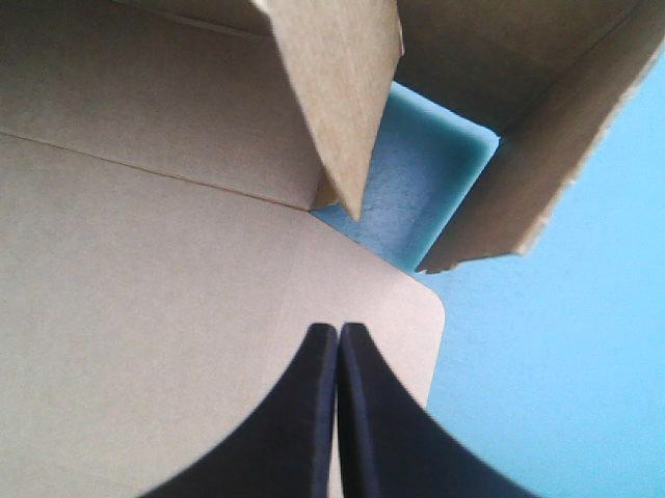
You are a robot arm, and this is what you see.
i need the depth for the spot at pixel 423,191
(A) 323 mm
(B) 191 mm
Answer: A
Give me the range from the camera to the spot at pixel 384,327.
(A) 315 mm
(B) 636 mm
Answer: A
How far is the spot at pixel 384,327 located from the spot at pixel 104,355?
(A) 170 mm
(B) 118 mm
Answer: A
